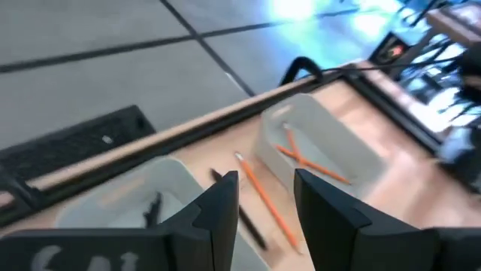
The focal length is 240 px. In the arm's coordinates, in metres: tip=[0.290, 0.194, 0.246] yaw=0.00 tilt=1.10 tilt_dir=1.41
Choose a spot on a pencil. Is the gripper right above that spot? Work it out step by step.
Pencil: pixel (254, 181)
Going straight down, the gripper lands: below the picture
Gap right in the picture ≈ 0.081 m
Gap up in the picture ≈ 0.154 m
Picture right, in the arm's axes = (cos(yaw), sin(yaw)) = (cos(0.00), sin(0.00)) = (1.000, 0.000)
Picture up, in the arm's axes = (-sin(yaw), cos(yaw)) = (0.000, 1.000)
Move = gap right × picture right + gap up × picture up = 0.081 × (1.000, 0.000) + 0.154 × (0.000, 1.000) = (0.081, 0.154) m
Target = tip + move = (0.290, 0.194) + (0.081, 0.154) = (0.371, 0.348) m
Distance to move = √(0.081² + 0.154²) = 0.174 m
Lined up (within 0.02 m)? 0.174 ≥ 0.02, so no
